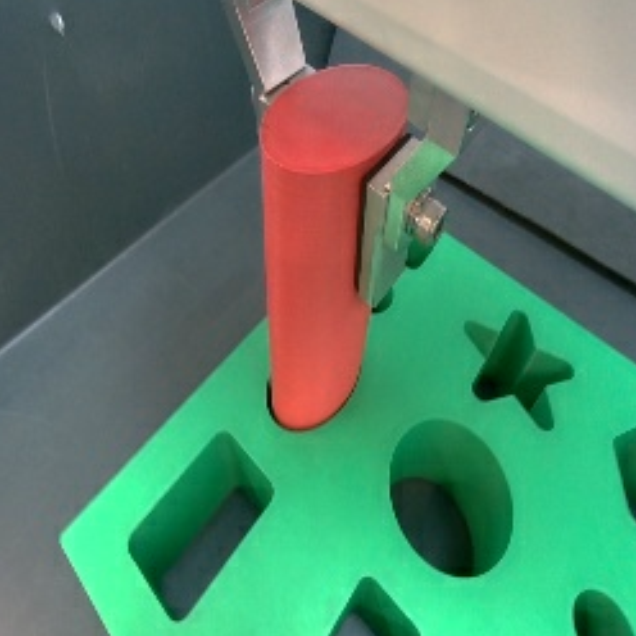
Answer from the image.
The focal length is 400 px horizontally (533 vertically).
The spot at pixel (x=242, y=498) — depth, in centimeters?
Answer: The depth is 20.9 cm.
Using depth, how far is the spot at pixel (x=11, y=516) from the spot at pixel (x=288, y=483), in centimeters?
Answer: That's roughly 15.3 cm.
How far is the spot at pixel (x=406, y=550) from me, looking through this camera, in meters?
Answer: It's 0.157 m away.
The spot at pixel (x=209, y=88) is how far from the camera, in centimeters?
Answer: Close to 30.9 cm.
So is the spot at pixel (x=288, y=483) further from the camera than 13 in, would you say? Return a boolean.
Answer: false
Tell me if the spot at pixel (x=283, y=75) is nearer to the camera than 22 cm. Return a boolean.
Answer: true
